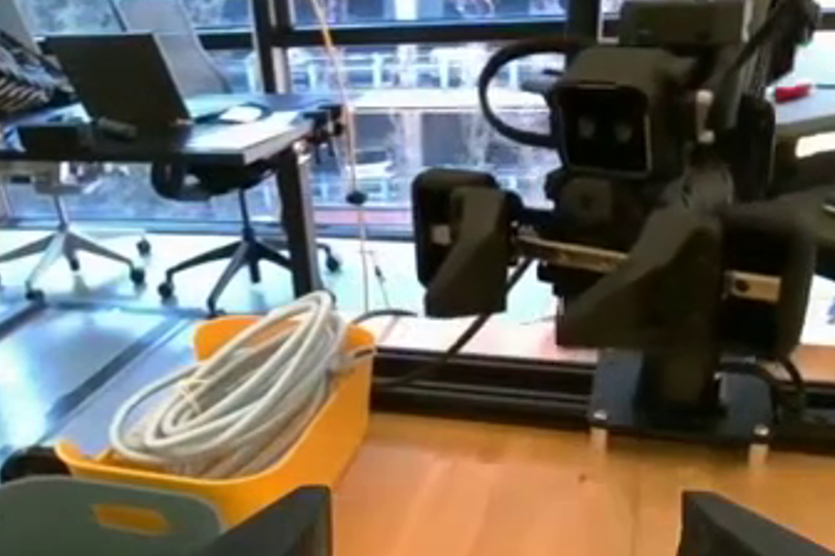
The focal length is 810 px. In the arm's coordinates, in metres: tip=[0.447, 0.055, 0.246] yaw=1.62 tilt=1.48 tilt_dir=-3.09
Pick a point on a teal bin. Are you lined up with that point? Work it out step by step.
Teal bin: at (50, 544)
Spot straight below the gripper: below the image
Error right in the image ≈ -0.222 m
Error up in the image ≈ 0.265 m
Image right, in the arm's axes = (cos(yaw), sin(yaw)) = (cos(1.62), sin(1.62)) = (-0.049, 0.999)
Image up, in the arm's axes = (-sin(yaw), cos(yaw)) = (-0.999, -0.049)
Move = error right * image right + error up * image up = -0.222 * (-0.049, 0.999) + 0.265 * (-0.999, -0.049) = (-0.254, -0.235) m
Goal = tip + move = (0.447, 0.055) + (-0.254, -0.235) = (0.193, -0.180) m
Length of the move = sqrt((-0.254)^2 + (-0.235)^2) = 0.346 m
Lined up (within 0.02 m)? 0.346 >= 0.02, so no
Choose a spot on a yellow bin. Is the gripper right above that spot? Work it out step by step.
Yellow bin: at (314, 462)
Spot straight below the gripper: below the image
Error right in the image ≈ -0.084 m
Error up in the image ≈ 0.325 m
Image right, in the arm's axes = (cos(yaw), sin(yaw)) = (cos(1.62), sin(1.62)) = (-0.049, 0.999)
Image up, in the arm's axes = (-sin(yaw), cos(yaw)) = (-0.999, -0.049)
Move = error right * image right + error up * image up = -0.084 * (-0.049, 0.999) + 0.325 * (-0.999, -0.049) = (-0.321, -0.100) m
Goal = tip + move = (0.447, 0.055) + (-0.321, -0.100) = (0.126, -0.045) m
Length of the move = sqrt((-0.321)^2 + (-0.100)^2) = 0.336 m
Lined up (within 0.02 m)? 0.336 >= 0.02, so no
